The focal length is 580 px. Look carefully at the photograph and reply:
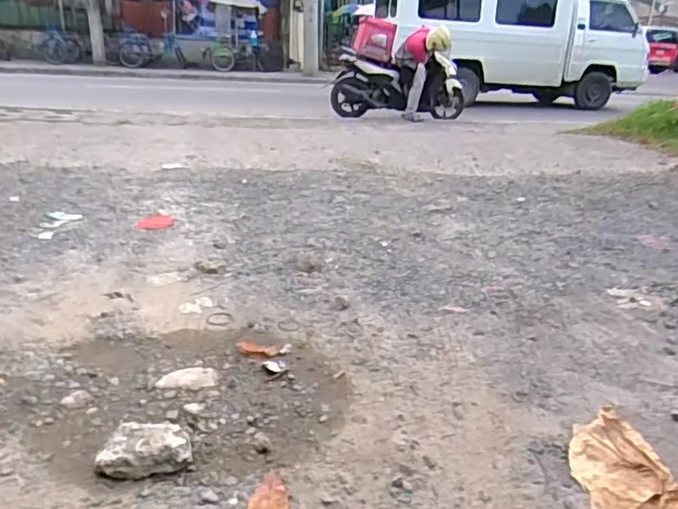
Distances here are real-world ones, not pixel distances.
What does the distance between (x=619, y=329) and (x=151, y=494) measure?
1.632 m

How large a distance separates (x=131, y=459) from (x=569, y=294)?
70.55 inches

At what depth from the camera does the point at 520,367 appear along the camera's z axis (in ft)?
5.602

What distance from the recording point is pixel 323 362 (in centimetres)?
172.1

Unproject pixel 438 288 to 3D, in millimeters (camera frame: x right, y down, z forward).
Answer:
(397, 137, 2292)

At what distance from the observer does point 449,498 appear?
3.947 feet

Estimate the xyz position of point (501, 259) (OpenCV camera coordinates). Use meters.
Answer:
(0.759, 0.024, 2.695)

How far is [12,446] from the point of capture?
130.3 centimetres

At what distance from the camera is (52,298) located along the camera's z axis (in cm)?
207.3

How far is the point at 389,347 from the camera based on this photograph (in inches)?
72.12

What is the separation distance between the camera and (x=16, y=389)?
1.503 meters

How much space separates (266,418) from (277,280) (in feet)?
3.068

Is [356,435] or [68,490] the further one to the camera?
[356,435]

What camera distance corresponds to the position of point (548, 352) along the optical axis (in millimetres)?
1779

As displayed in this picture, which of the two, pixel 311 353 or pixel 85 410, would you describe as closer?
pixel 85 410

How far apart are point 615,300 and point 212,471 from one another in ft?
5.779

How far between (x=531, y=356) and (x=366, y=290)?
72.1 cm

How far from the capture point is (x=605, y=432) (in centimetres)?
142.5

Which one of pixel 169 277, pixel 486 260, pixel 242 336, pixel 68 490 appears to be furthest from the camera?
pixel 486 260

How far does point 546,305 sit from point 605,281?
1.737 ft

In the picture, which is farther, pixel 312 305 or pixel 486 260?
pixel 486 260

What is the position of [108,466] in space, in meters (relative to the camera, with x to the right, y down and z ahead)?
(-0.486, 0.448, 1.216)

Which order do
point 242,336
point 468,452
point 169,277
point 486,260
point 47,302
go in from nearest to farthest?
point 468,452 → point 242,336 → point 47,302 → point 169,277 → point 486,260
